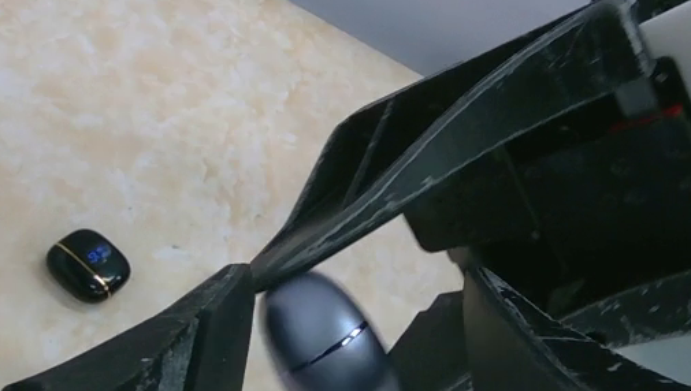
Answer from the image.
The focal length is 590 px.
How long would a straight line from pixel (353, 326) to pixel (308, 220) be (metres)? 0.038 m
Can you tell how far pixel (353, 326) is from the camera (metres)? 0.149 m
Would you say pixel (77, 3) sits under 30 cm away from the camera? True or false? false
